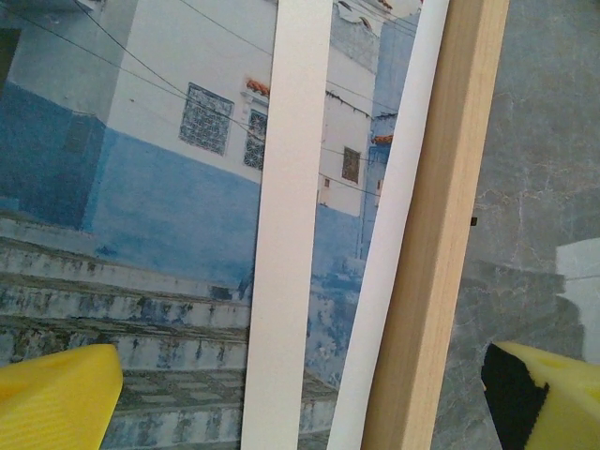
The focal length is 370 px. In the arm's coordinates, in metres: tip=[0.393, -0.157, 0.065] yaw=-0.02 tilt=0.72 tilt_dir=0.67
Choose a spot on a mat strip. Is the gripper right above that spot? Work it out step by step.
Mat strip: pixel (286, 234)
Spot straight below the gripper: (227, 320)
Error right in the picture ~ 0.024 m
Error up in the picture ~ 0.030 m
Picture right, in the arm's axes = (cos(yaw), sin(yaw)) = (cos(-0.02), sin(-0.02)) = (1.000, -0.020)
Picture up, in the arm's axes = (-sin(yaw), cos(yaw)) = (0.020, 1.000)
Move = error right * picture right + error up * picture up = 0.024 * (1.000, -0.020) + 0.030 * (0.020, 1.000) = (0.025, 0.030) m
New position = tip + move = (0.393, -0.157) + (0.025, 0.030) = (0.418, -0.127) m
Distance to move = sqrt(0.025**2 + 0.030**2) = 0.039 m
Lined up (within 0.02 m)? 0.039 >= 0.02, so no
